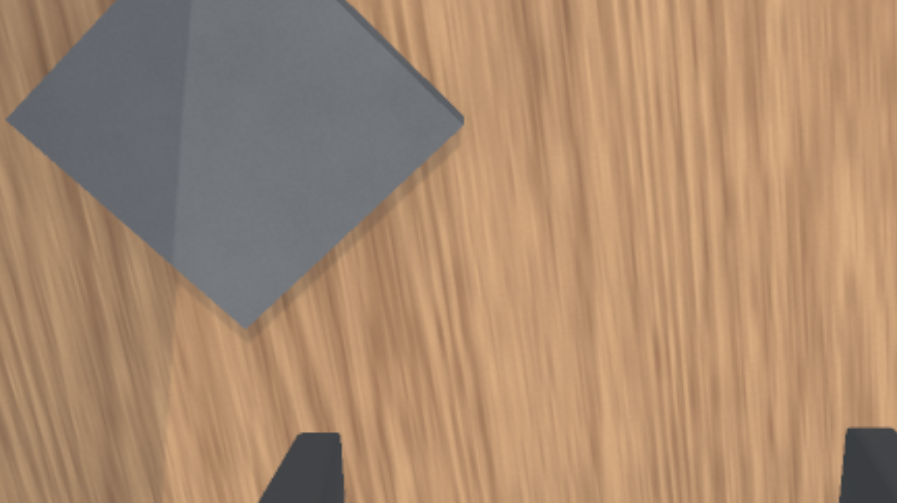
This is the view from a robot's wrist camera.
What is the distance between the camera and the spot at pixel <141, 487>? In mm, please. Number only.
260

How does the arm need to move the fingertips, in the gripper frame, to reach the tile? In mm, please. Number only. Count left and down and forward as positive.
[61, -4, 118]

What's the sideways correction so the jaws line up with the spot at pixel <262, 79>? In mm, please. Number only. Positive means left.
56

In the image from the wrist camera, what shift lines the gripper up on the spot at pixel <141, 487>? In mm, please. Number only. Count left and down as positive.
[92, 91]

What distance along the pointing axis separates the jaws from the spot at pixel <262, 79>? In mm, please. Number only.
118

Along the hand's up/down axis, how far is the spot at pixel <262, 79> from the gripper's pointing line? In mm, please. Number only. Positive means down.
-11

